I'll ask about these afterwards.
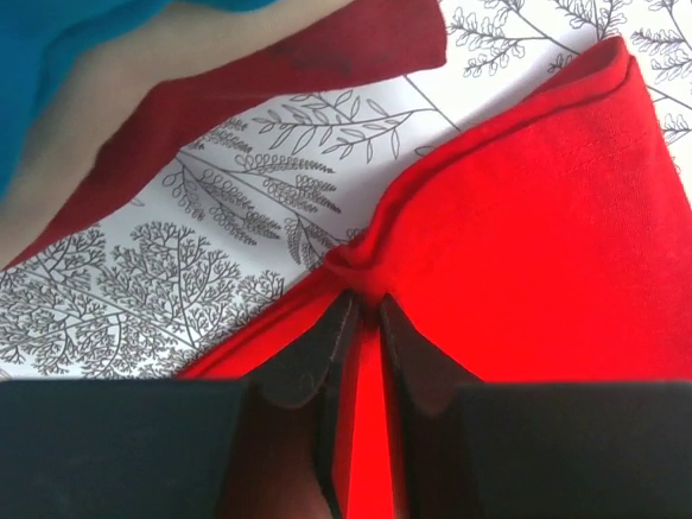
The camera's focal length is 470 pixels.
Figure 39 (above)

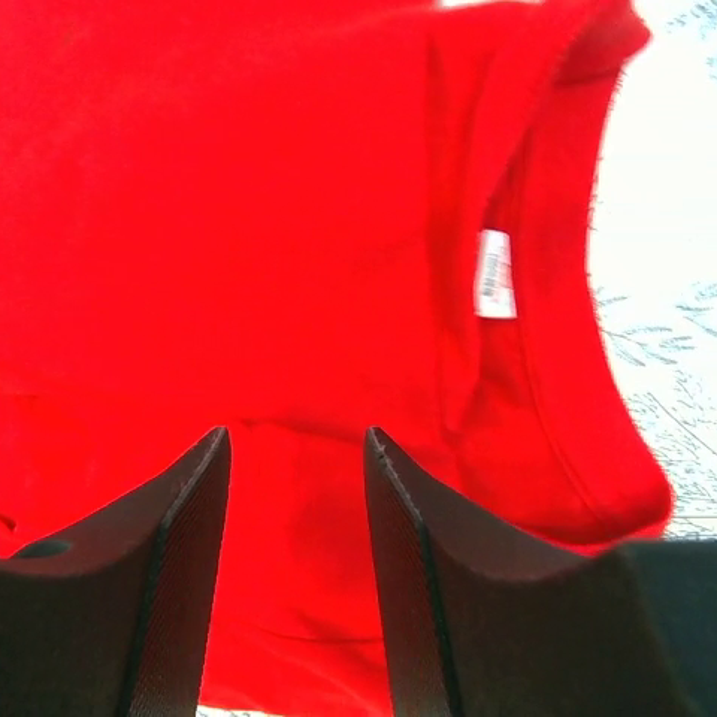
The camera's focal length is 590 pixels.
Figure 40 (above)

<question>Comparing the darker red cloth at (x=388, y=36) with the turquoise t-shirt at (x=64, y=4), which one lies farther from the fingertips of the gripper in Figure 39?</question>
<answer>the turquoise t-shirt</answer>
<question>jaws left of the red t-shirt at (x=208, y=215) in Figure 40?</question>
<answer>no</answer>
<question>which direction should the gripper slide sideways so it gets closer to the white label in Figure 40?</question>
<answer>right</answer>
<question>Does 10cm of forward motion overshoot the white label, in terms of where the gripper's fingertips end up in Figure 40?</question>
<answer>yes</answer>
